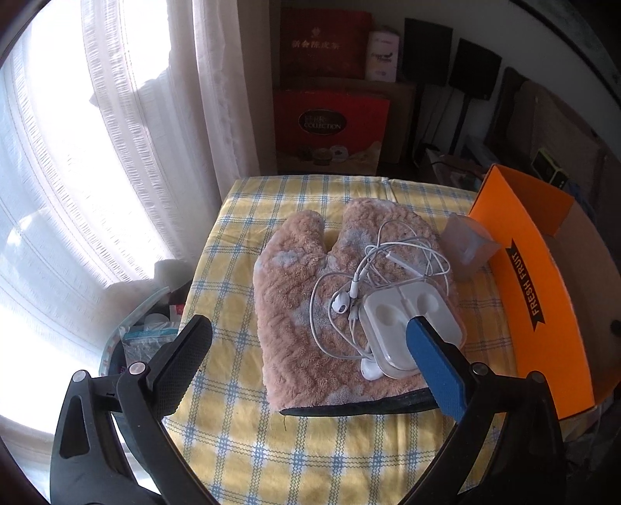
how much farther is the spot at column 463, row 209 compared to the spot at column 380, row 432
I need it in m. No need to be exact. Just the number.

0.16

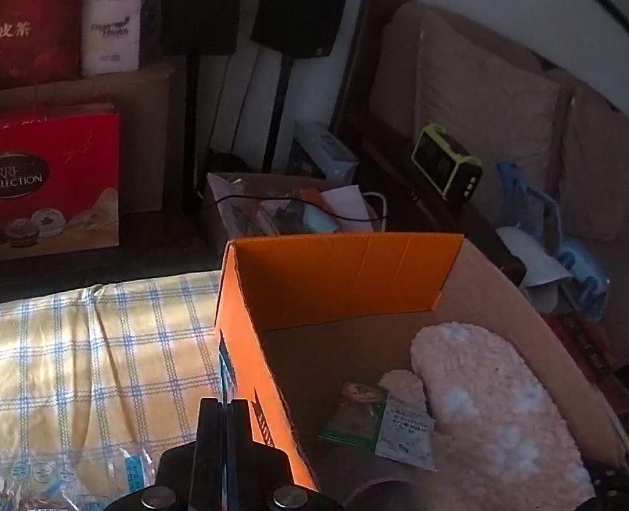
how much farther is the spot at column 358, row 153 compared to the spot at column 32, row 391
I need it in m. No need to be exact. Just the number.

0.77

